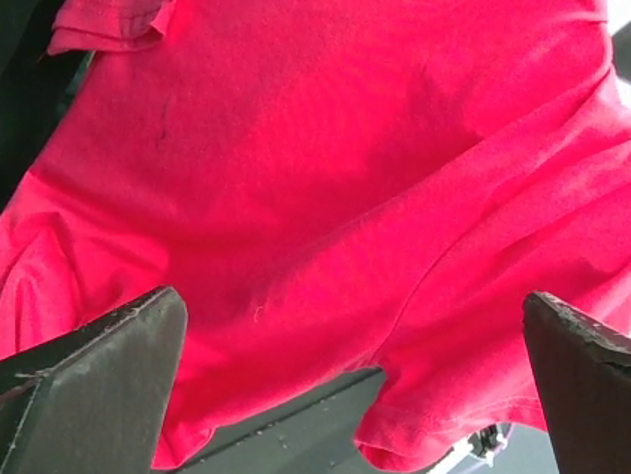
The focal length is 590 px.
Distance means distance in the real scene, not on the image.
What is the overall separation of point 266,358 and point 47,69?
26.4cm

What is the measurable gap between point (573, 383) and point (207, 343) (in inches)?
10.12

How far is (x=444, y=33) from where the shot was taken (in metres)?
0.268

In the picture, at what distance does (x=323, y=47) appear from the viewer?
0.307 metres

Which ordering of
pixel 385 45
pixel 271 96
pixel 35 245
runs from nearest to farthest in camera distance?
pixel 385 45, pixel 271 96, pixel 35 245

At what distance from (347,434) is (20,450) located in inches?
21.28

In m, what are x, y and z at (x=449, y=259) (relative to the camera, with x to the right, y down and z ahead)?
(0.060, 0.010, 0.256)

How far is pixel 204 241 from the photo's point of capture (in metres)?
0.363

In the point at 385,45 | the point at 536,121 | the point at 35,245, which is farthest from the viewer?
the point at 35,245

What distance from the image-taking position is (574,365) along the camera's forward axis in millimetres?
110

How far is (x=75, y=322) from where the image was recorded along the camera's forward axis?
0.404 metres

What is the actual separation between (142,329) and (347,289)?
17.3 cm

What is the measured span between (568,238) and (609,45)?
83mm

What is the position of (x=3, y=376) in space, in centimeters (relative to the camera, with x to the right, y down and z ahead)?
(-4.5, 2.0, 8.9)

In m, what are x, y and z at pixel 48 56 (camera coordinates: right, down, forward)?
(-0.183, -0.125, 0.412)

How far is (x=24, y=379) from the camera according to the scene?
87 millimetres

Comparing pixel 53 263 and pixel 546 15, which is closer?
pixel 546 15

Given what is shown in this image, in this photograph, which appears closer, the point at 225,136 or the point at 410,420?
the point at 410,420

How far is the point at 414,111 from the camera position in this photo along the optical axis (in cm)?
28.1

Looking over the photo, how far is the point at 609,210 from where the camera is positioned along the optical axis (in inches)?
9.06

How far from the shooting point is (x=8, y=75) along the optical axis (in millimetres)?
407

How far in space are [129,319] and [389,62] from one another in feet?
0.696

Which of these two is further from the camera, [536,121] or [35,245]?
[35,245]
